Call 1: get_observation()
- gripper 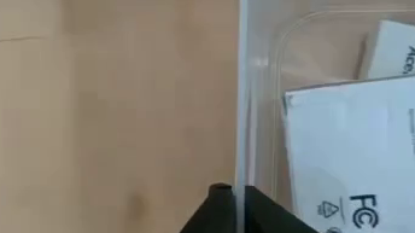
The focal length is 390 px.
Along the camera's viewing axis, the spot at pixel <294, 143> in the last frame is 125 millimetres out.
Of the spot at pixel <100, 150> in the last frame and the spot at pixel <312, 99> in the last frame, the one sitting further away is the spot at pixel <100, 150> in the last frame.
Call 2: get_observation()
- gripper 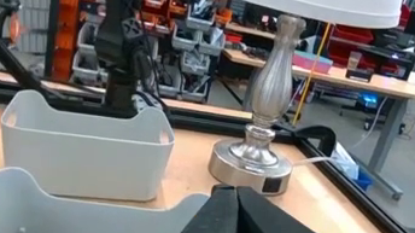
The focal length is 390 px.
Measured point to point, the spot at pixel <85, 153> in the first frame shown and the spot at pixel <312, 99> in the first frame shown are 95 millimetres apart.
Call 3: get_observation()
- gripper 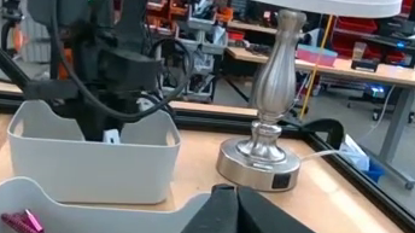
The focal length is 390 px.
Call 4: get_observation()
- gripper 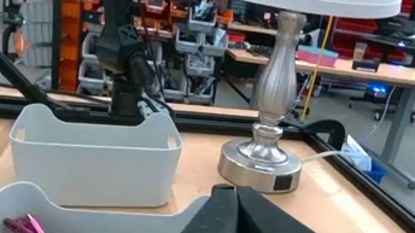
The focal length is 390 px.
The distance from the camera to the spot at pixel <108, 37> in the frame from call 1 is 165 millimetres.
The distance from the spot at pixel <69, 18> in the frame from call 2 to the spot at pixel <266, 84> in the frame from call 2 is 2143 millimetres.
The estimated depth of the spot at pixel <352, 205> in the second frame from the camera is 592 millimetres.
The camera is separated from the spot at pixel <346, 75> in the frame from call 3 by 2420 millimetres.
